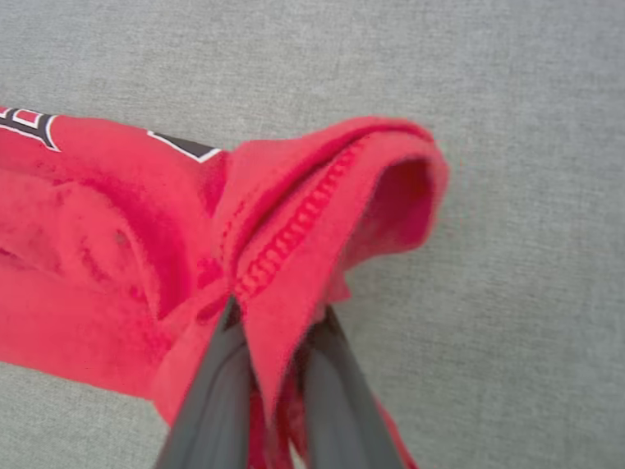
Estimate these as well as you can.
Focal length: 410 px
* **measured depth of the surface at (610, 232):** 16 centimeters
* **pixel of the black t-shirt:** Black t-shirt not found
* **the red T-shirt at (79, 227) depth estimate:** 18 centimeters
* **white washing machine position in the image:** Not in the image
